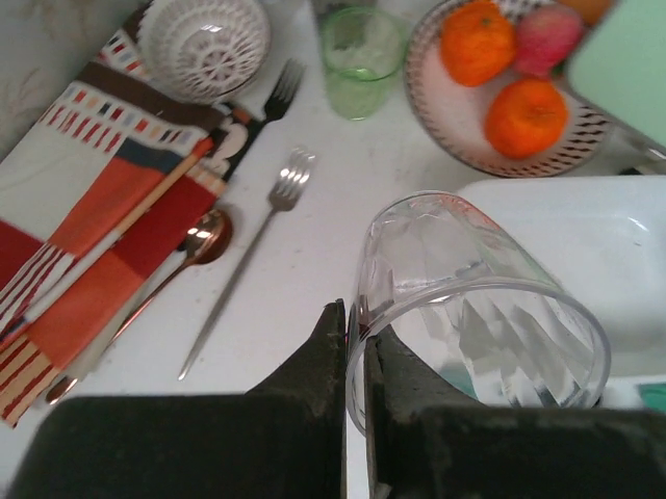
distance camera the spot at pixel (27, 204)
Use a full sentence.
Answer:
The estimated depth of the spot at pixel (27, 204) from the camera is 13.6in.
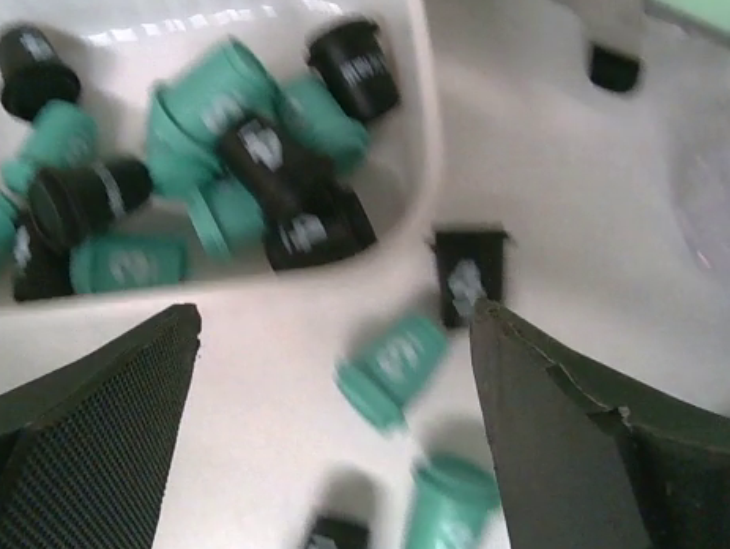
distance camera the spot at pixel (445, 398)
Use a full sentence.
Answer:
The estimated depth of the spot at pixel (445, 398) from the camera is 10.6in.
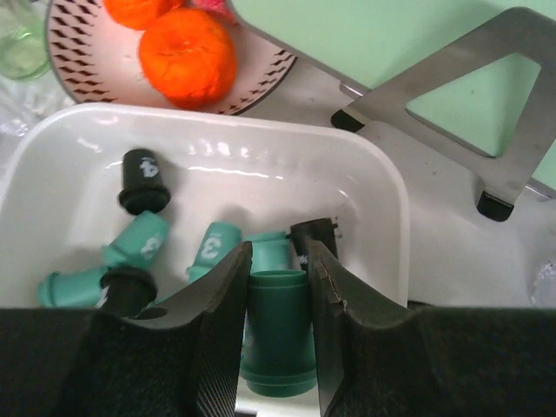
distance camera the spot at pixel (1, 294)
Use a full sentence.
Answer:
The estimated depth of the spot at pixel (1, 294) from the camera is 7.7in.
